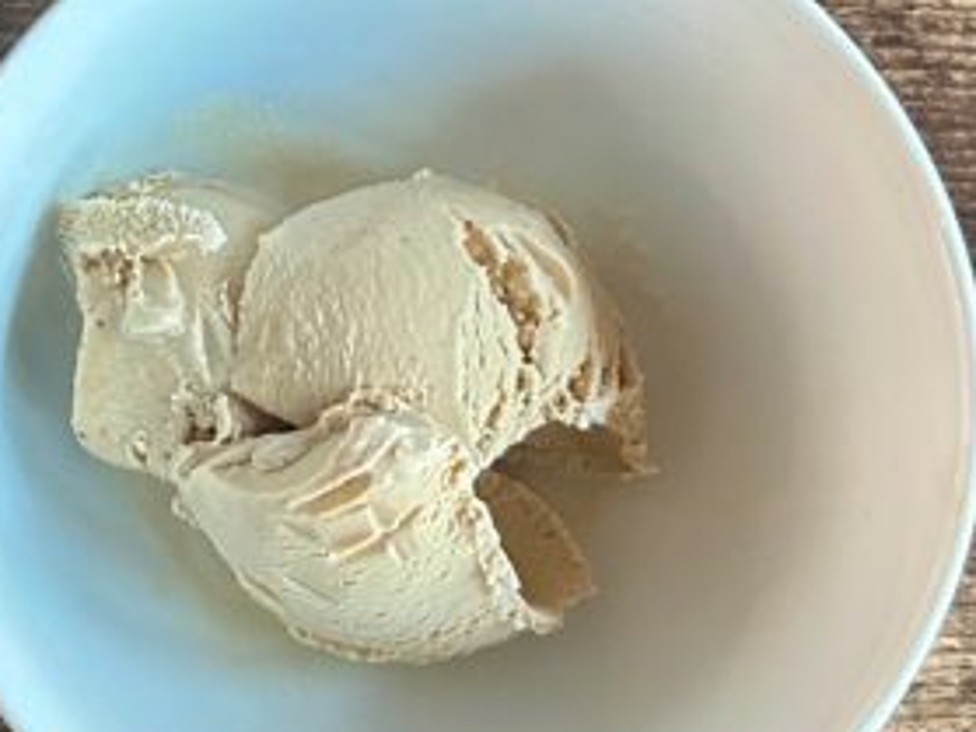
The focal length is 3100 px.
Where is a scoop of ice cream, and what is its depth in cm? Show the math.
Pixel: (383, 534)
Edges: (180, 478), (585, 593)
Apparent size = √((585 − 180)² + (593 − 478)²) = 421 px
Real size ≈ 6.0 cm
Depth = focal length × real size ÷ apparent size = 3100 × 6.0 ÷ 421 = 44.2 cm
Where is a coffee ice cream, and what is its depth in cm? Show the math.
Pixel: (355, 397)
Edges: (61, 236), (585, 565)
Apparent size = √((585 − 61)² + (565 − 236)²) = 619 px
Real size ≈ 8.9 cm
Depth = focal length × real size ÷ apparent size = 3100 × 8.9 ÷ 619 = 44.6 cm
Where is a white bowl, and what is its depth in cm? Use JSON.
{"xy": [715, 306], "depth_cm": 46.5}
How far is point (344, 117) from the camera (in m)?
0.477
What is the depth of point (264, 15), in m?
0.455
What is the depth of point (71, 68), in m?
0.436
